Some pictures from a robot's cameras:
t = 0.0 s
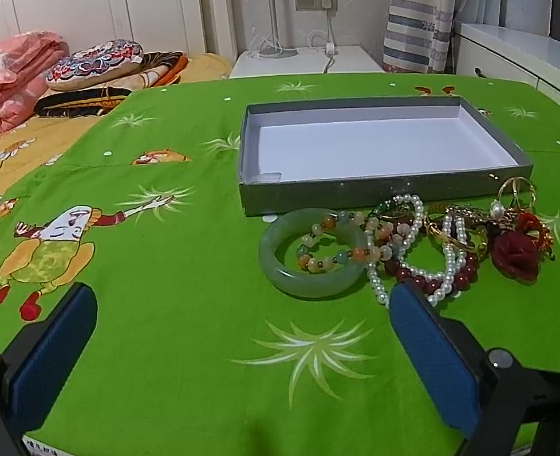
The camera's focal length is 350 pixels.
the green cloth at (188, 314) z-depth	9 inches
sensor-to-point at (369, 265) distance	10 inches
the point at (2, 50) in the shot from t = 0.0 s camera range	37 inches
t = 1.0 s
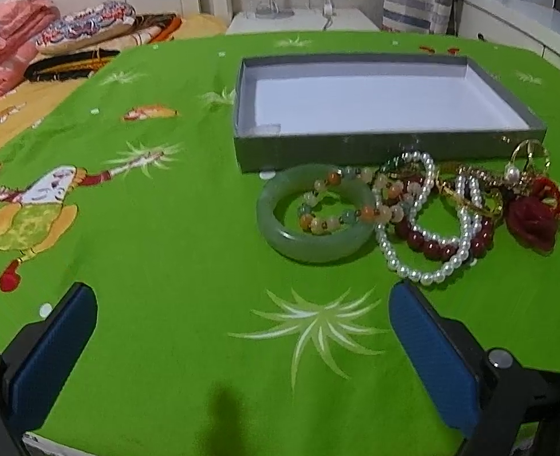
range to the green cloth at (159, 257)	9 inches
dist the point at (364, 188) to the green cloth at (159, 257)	6 inches
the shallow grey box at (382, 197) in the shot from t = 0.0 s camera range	12 inches
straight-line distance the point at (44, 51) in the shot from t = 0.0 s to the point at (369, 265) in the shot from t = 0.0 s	62 inches
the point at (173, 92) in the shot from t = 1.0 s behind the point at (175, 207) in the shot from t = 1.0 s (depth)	5 inches
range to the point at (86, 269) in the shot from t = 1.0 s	8 inches
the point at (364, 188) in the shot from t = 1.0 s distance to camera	9 inches
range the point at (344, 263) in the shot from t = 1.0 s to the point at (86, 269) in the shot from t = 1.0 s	7 inches
